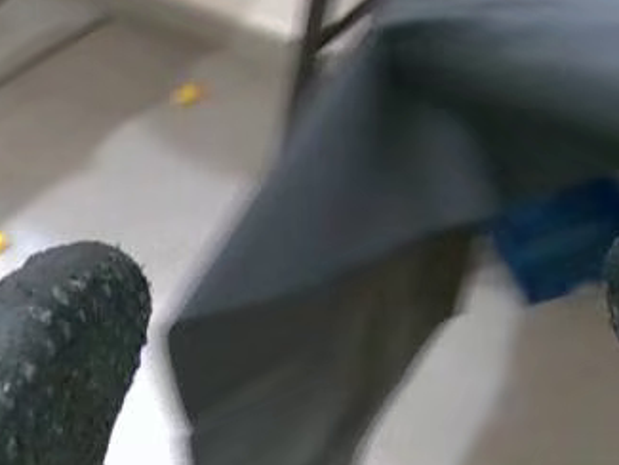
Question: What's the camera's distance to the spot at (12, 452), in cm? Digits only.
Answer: 6.7

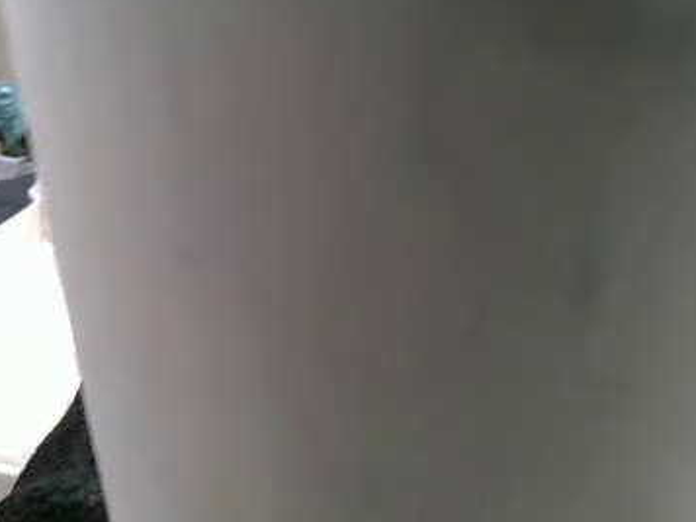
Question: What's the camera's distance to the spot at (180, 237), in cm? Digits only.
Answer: 5.1

